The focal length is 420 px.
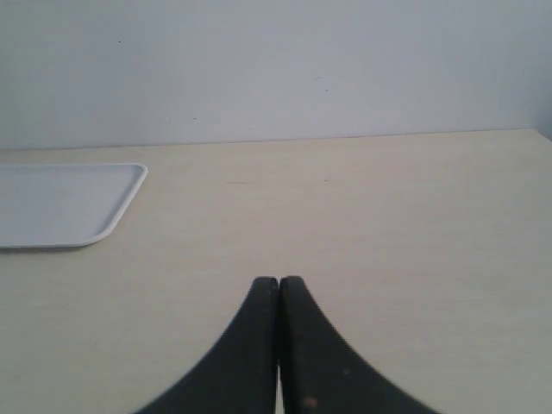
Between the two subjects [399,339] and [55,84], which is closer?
[399,339]

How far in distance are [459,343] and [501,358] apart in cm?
3.1

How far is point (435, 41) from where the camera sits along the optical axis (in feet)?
2.081

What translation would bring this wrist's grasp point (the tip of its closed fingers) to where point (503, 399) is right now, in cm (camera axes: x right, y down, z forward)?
(16.0, 11.5, 18.3)

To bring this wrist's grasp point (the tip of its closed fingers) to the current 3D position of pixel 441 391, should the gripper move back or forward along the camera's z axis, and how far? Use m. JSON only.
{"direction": "forward", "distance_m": 0.190}

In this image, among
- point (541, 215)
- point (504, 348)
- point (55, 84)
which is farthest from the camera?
point (55, 84)

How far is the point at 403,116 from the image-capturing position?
0.699 metres

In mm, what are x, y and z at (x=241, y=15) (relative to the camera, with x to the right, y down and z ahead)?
(-48, -248, 609)

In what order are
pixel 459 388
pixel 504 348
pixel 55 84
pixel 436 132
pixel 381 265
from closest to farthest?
pixel 459 388, pixel 504 348, pixel 381 265, pixel 55 84, pixel 436 132

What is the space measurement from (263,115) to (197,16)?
0.176 m

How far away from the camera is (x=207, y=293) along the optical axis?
0.405 metres

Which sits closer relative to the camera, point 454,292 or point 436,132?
point 454,292

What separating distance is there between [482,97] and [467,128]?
0.054 metres

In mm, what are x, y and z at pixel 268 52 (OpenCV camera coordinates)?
(-9, -205, 637)

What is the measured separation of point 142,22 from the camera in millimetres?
612

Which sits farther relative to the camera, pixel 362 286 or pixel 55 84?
pixel 55 84

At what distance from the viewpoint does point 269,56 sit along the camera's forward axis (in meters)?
0.641

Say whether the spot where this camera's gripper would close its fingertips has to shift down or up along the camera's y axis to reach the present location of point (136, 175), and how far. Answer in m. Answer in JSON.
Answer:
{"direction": "up", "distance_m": 0.054}

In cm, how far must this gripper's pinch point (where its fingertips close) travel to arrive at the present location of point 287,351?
3.0

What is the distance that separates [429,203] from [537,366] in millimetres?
237

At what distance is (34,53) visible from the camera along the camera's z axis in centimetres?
63.3

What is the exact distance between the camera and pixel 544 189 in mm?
553

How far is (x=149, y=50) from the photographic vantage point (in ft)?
2.077

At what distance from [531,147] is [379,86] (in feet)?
0.832

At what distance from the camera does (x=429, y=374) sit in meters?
0.323

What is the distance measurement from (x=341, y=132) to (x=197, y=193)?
27.7 centimetres

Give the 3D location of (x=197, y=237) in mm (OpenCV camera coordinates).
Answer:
(-88, 54, 482)
